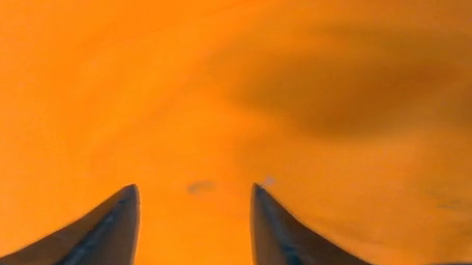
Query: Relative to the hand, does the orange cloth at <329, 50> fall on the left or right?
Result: Right.
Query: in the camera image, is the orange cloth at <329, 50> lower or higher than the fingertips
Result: Higher.
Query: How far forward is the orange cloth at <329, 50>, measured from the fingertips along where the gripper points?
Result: 6.4 cm.
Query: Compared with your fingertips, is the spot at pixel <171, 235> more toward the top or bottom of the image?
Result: Bottom.
